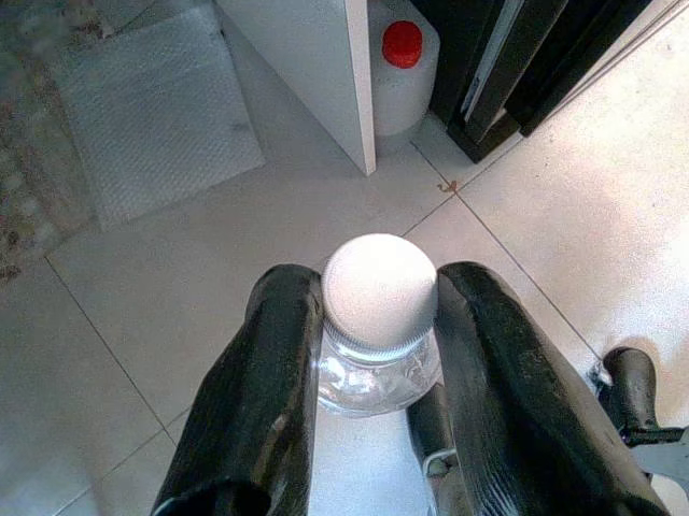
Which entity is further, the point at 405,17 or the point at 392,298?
the point at 405,17

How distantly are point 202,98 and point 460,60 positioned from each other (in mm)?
430

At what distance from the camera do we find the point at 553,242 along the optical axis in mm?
664

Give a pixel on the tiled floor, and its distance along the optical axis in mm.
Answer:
[194,281], 698 mm

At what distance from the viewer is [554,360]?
63mm

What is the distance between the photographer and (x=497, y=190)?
2.224 ft

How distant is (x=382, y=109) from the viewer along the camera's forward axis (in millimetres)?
525

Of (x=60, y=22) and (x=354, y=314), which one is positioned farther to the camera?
(x=60, y=22)

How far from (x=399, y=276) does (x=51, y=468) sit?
2.750 ft

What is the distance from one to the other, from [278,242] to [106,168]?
321 millimetres

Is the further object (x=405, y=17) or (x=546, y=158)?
(x=546, y=158)

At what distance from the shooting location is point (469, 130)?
60.3cm

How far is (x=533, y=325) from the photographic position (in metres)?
0.071

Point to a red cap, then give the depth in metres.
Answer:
[405, 60], 0.459 metres

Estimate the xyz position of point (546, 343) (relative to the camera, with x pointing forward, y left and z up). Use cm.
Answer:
(6.7, -3.0, -1.3)

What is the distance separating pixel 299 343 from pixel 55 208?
0.829 m

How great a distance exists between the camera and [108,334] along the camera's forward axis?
27.81 inches

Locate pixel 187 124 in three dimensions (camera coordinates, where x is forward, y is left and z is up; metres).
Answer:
(0.719, 0.261, 0.218)

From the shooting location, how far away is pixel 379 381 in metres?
0.112
